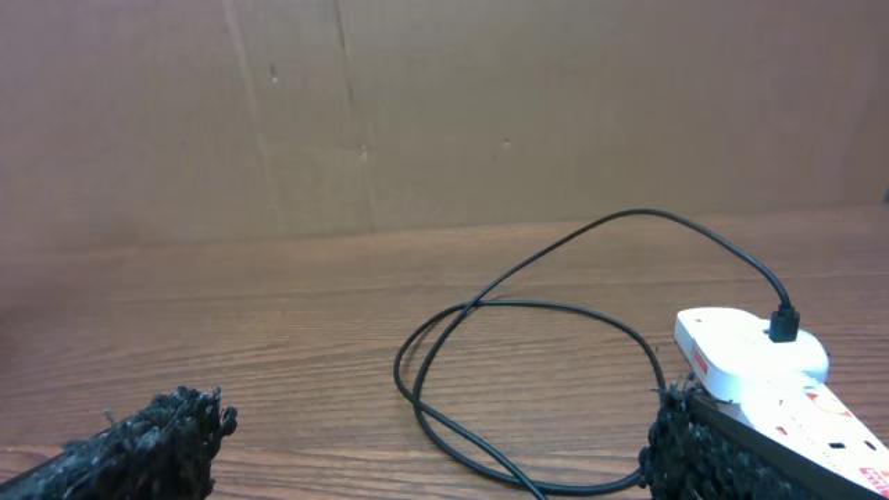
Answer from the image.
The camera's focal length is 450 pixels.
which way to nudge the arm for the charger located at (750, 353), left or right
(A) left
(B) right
B
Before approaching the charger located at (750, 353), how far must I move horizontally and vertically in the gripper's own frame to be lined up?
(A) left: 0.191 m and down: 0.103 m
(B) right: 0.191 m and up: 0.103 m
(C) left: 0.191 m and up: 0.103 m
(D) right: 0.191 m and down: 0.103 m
D
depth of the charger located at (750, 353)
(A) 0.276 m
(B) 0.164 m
A
